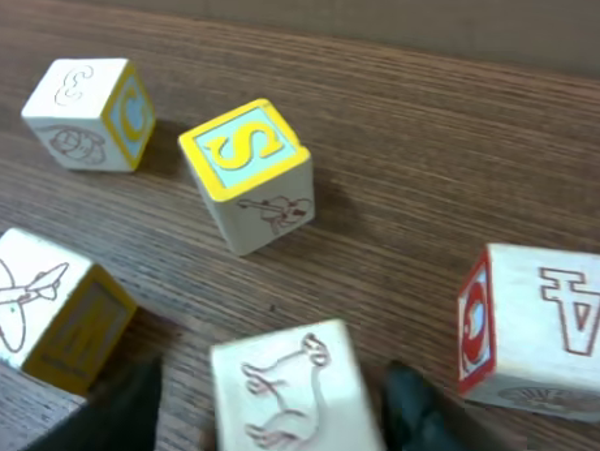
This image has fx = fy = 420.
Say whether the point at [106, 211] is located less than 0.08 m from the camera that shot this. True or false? False
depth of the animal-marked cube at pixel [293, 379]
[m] 0.09 m.
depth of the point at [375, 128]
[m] It's 0.16 m away.
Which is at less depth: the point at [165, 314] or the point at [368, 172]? The point at [165, 314], it seems.
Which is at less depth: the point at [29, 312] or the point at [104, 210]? The point at [29, 312] is in front.
